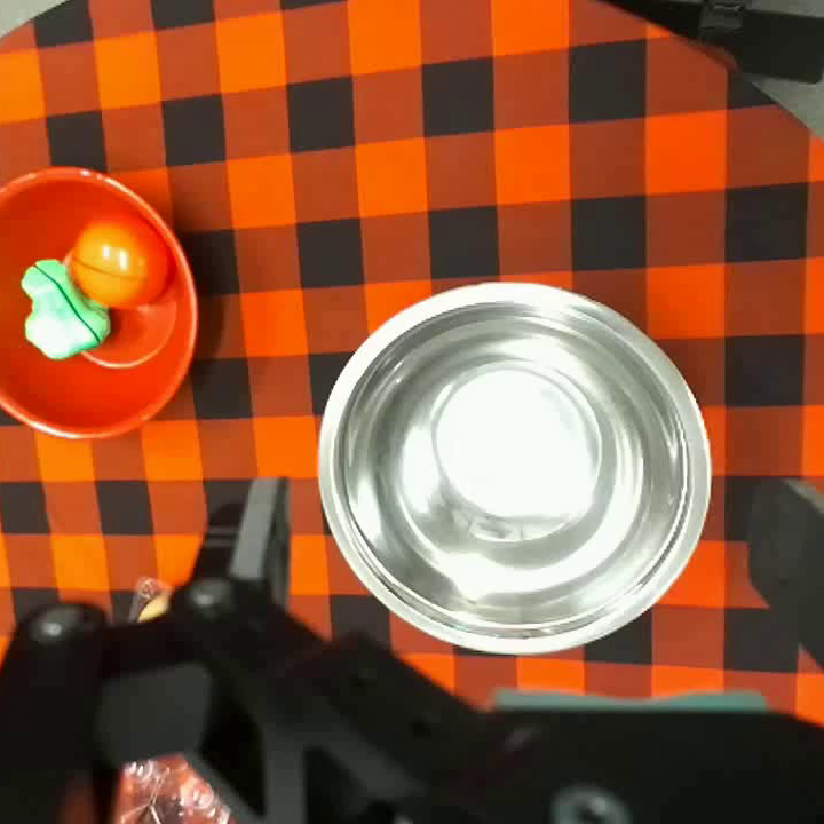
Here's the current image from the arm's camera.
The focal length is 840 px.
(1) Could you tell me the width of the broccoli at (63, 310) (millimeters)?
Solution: 56
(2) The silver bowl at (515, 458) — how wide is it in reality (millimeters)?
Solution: 204
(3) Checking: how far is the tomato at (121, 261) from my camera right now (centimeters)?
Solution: 49.7
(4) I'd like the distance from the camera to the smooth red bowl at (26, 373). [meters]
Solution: 0.530
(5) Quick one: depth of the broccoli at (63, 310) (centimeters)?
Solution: 50.7
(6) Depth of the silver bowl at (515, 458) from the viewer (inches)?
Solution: 19.7
